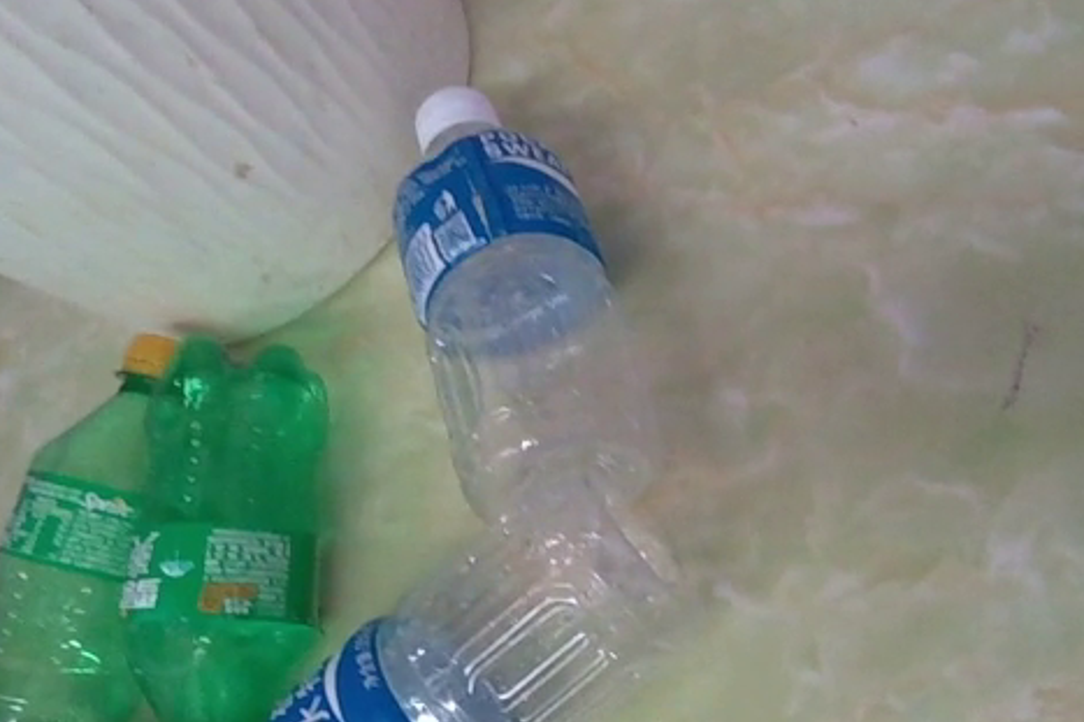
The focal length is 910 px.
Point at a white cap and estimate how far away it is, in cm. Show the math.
Position in the image: (446, 107)
Edges: (415, 126), (487, 101)
Span in the image = √((487 - 415)² + (126 - 101)²) = 76 px
Real span ≈ 2.7 cm
Depth = focal length × real span / span in the image = 910 × 2.7 / 76 = 32.3 cm
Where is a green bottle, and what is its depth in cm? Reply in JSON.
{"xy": [219, 593], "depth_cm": 28.4}
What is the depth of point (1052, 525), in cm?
24.6
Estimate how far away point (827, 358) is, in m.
0.285
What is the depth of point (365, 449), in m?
0.345
